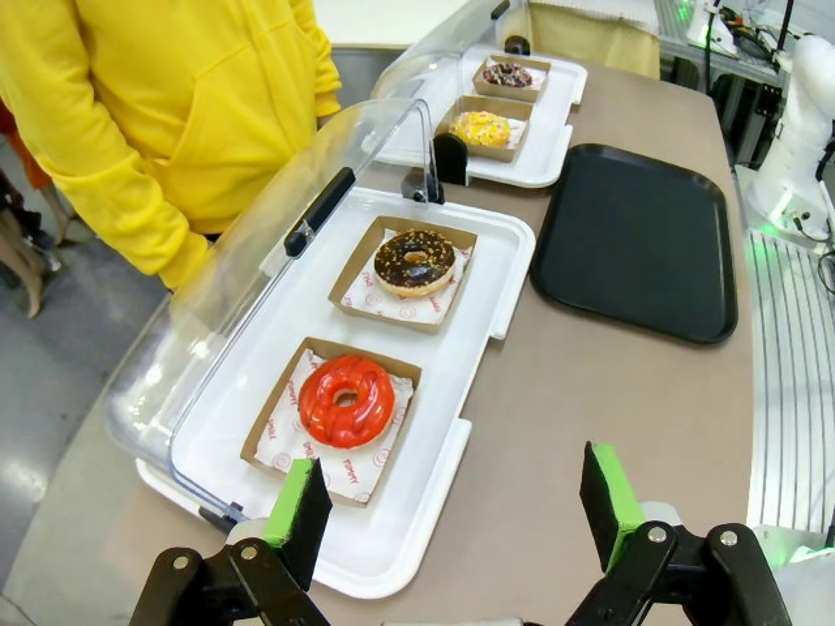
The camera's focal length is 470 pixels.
In reality, the red-glazed donut is 89 mm wide.
Straight-line distance, the black tray at pixel (633, 244) to the white tray at pixel (372, 544): 474 mm.
